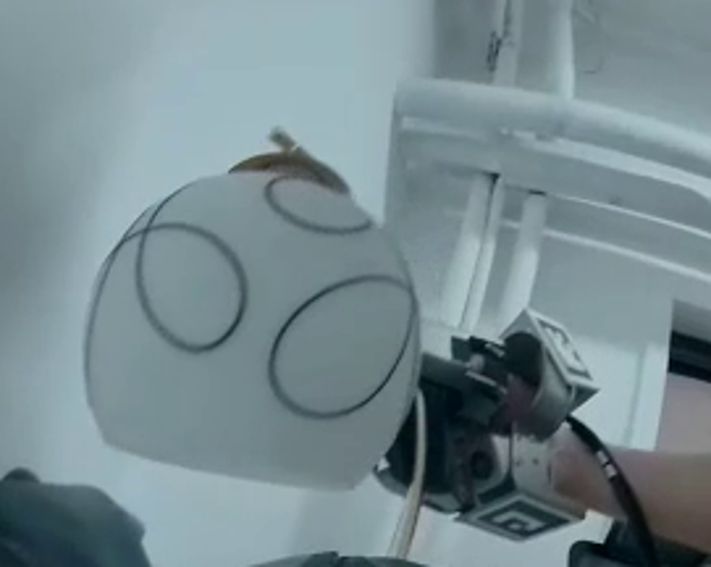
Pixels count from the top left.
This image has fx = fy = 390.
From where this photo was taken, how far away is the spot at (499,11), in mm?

About 1521mm.

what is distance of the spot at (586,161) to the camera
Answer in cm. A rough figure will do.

About 123cm.

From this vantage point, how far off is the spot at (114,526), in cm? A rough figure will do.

About 26cm.

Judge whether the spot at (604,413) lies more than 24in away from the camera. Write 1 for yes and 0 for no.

1

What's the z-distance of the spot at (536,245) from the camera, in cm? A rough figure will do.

About 133cm.

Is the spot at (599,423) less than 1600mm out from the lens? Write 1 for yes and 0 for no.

1

